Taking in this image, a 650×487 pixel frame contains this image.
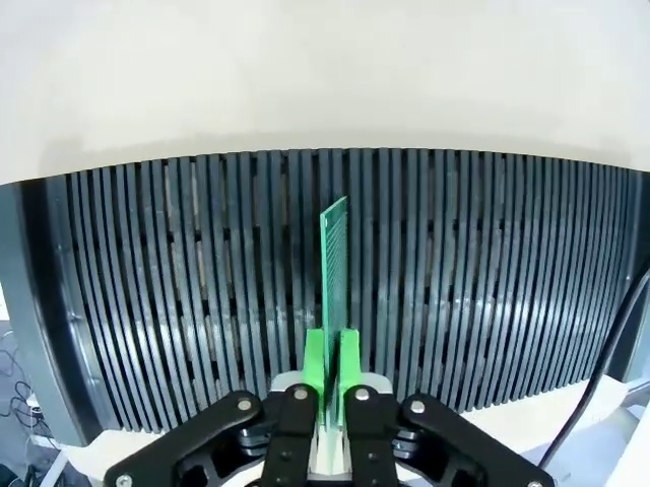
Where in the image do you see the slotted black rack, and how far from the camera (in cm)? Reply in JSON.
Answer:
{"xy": [153, 303], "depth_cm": 19.3}

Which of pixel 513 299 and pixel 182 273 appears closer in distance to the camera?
pixel 182 273

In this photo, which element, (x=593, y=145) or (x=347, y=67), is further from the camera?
(x=593, y=145)

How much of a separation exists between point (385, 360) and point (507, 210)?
0.118m

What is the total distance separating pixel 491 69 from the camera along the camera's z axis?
0.198 m

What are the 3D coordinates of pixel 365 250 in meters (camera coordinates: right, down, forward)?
(0.022, -0.002, 0.195)

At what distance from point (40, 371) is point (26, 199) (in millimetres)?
106

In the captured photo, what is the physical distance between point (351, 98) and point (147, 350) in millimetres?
192

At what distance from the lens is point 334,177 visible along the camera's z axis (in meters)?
0.184

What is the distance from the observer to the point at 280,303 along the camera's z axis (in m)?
0.198

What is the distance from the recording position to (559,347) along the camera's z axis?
0.227 metres

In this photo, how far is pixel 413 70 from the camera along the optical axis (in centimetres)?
19.5

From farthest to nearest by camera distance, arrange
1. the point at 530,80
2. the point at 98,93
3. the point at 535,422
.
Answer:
the point at 535,422, the point at 530,80, the point at 98,93

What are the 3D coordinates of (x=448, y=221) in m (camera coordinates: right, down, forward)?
(0.070, -0.018, 0.196)

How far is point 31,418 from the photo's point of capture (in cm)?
116.4

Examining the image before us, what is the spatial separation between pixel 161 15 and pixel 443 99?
18.1 centimetres

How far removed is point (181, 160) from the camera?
0.176 m

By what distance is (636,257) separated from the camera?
0.215m
